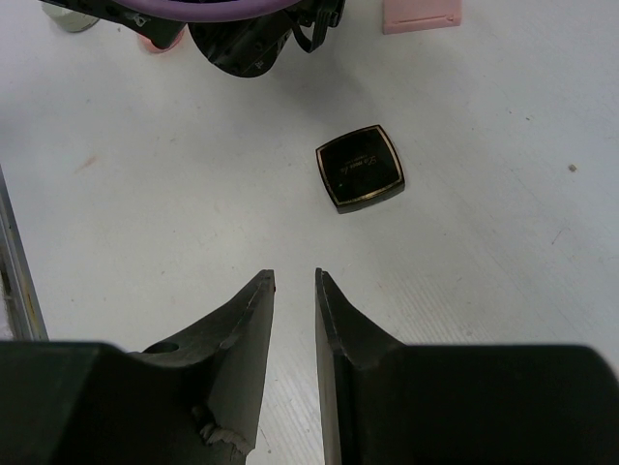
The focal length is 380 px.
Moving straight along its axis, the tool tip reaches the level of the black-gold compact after 16.5cm.
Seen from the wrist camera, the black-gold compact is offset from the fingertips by 5.0cm to the right.
